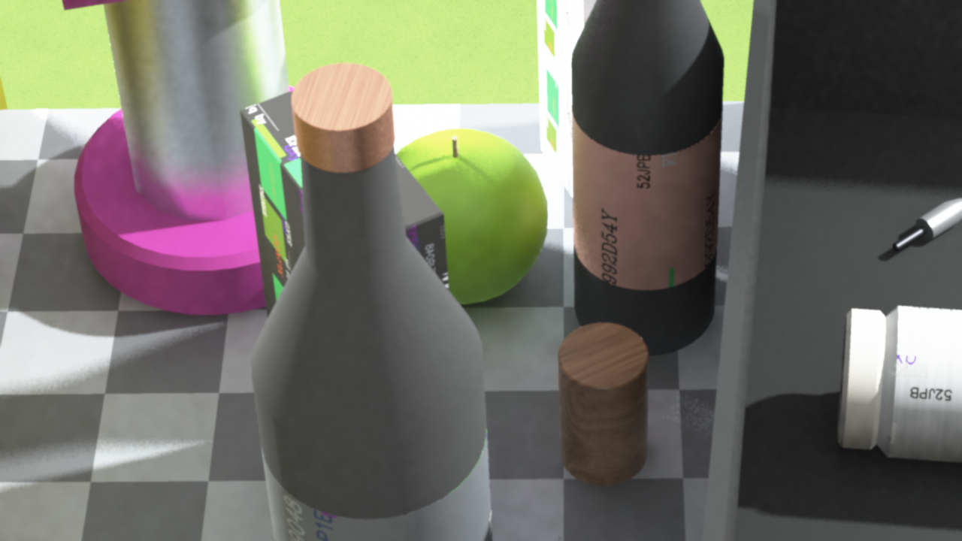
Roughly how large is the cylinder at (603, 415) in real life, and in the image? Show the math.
Physical span ~ 6.8 cm
Opposite edges: (603, 322), (603, 485)
Apparent span = 485 - 322 = 163 px
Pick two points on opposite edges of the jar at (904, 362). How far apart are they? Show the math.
Physical span ~ 5.9 cm
Opposite edges: (898, 457), (908, 307)
Apparent span = sqrt((908 - 898)**2 + (457 - 307)**2) = 150 px
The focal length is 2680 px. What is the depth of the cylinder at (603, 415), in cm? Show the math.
Depth = focal length * physical span / apparent span = 2680 * 6.8 / 163 = 111.8 cm
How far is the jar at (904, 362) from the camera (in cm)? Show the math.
Depth = focal length * physical span / apparent span = 2680 * 5.9 / 150 = 105.4 cm
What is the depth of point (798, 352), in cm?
112.0
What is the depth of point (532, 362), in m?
1.126
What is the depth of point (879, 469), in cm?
107.5
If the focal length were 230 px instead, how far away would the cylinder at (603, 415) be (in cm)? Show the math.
Depth = focal length * physical span / apparent span = 230 * 6.8 / 163 = 9.6 cm
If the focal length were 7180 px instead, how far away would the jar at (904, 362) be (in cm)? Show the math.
Depth = focal length * physical span / apparent span = 7180 * 5.9 / 150 = 282.4 cm
